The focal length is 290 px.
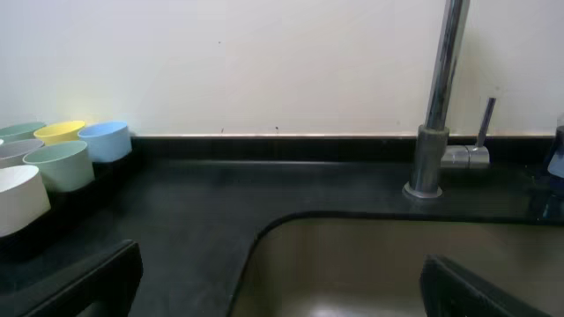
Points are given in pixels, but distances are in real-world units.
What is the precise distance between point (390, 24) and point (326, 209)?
0.271m

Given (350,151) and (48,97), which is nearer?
(350,151)

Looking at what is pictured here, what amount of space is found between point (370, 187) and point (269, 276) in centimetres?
20.4

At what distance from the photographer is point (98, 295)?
7.4 cm

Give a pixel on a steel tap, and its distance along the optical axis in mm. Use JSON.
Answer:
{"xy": [436, 106], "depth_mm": 346}

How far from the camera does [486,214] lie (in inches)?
13.88

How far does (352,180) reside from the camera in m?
0.437

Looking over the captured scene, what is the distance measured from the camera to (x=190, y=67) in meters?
0.469

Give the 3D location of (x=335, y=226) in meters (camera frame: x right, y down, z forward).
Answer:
(0.067, 0.080, 0.352)

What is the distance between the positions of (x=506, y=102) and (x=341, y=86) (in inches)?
9.81

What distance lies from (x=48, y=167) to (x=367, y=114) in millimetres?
458

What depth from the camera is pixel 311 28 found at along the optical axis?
1.365 feet

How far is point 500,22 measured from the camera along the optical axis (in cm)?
39.0

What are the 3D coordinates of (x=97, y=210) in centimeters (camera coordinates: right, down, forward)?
(-26.6, 7.2, 41.6)

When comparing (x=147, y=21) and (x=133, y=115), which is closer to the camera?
(x=147, y=21)

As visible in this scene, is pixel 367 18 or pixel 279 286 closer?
pixel 279 286

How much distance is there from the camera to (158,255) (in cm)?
32.9

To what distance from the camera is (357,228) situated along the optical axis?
347 millimetres
